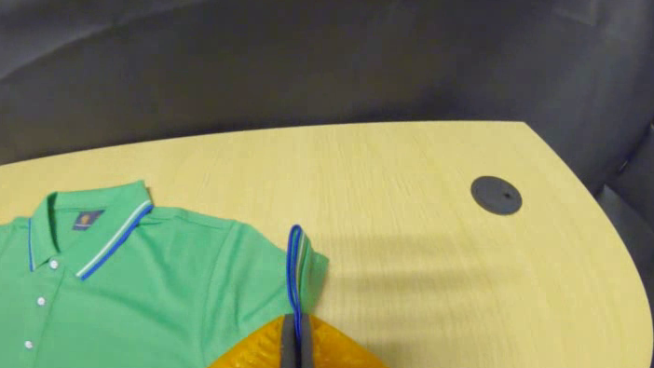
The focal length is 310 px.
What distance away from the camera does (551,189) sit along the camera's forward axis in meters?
0.26

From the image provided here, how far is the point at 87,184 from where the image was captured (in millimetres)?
286

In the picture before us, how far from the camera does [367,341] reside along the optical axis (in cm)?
16.1

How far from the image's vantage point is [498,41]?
27.7cm

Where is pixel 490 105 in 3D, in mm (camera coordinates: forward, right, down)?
(354, 227, -120)

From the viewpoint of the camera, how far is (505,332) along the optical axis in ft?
0.51

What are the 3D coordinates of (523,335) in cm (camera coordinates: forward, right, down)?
(14.9, 14.2, 11.7)

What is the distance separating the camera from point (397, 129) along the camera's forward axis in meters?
0.35

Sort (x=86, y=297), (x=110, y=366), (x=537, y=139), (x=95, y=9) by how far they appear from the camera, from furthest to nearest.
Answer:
1. (x=537, y=139)
2. (x=95, y=9)
3. (x=86, y=297)
4. (x=110, y=366)

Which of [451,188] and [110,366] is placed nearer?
[110,366]

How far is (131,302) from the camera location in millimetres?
172

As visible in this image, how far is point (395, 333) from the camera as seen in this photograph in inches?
6.48

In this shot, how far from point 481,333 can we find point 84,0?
1.716 feet

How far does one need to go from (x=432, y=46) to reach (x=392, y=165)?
16.4 cm

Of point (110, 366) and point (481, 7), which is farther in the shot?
point (481, 7)

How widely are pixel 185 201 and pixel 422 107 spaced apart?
0.30 meters

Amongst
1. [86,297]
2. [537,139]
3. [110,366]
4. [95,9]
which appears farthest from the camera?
[537,139]

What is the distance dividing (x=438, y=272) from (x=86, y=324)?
0.27m

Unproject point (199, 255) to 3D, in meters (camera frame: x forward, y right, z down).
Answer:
(0.212, -0.098, 0.064)

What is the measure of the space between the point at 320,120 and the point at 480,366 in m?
0.34

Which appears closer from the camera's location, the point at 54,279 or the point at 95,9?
the point at 54,279

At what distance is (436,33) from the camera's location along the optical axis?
0.911 feet

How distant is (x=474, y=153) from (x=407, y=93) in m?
0.11
